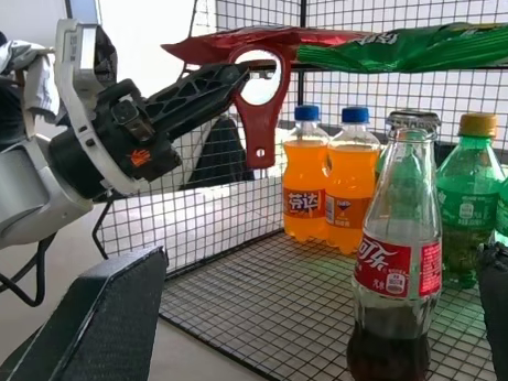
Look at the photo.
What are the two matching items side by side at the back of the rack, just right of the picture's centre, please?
Bottles of orange soda
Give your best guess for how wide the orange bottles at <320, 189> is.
about 4.7 cm
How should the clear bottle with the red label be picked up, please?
Grip it gently but firmly around the body
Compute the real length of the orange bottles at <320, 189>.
about 15.7 cm
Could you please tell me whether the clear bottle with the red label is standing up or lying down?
Standing upright
